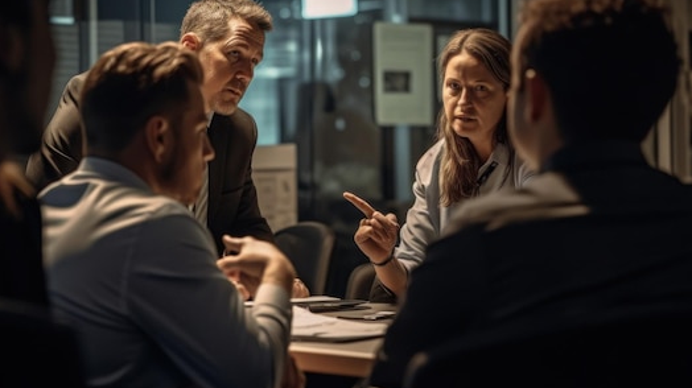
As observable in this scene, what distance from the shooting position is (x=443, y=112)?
408 centimetres

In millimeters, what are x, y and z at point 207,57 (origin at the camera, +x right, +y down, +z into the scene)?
(-437, -433, 3813)

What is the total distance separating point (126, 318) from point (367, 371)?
59 centimetres

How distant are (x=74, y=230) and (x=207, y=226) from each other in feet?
5.97

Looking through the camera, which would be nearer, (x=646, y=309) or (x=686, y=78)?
(x=646, y=309)

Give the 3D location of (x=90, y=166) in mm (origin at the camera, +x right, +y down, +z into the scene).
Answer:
(-482, -51, 2277)

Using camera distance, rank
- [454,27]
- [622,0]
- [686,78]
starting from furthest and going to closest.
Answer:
[454,27], [686,78], [622,0]

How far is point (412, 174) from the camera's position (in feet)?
25.1

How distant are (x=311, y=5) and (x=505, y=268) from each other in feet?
17.9

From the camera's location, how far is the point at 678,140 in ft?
21.0

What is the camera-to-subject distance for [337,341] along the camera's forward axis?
2.71m

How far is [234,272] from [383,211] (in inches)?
196

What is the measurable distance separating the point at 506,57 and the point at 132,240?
6.66 ft

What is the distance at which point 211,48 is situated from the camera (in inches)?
150

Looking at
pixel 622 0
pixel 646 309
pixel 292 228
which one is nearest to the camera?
pixel 646 309

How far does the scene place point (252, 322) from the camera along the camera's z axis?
2196 millimetres

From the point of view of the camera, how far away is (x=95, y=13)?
6.40 meters

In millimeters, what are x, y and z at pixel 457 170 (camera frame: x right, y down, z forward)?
(359, -74, 3865)

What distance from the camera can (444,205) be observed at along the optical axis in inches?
152

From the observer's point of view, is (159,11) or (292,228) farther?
(159,11)

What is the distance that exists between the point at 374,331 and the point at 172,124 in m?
0.81

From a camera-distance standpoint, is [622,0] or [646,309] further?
[622,0]

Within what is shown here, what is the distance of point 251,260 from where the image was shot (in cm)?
240
